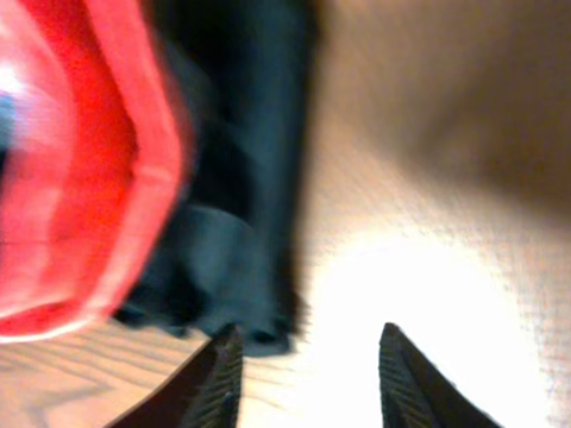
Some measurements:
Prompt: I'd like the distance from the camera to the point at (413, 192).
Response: The point at (413, 192) sits about 0.152 metres away.

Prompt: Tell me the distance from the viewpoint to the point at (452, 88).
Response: Its depth is about 0.140 metres.

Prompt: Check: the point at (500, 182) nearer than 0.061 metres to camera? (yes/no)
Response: no

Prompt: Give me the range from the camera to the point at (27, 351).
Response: Estimated at 0.313 metres.

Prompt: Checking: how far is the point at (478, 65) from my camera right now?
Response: The point at (478, 65) sits about 0.135 metres away.

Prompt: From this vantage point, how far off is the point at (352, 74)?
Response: Roughly 0.159 metres from the viewpoint.

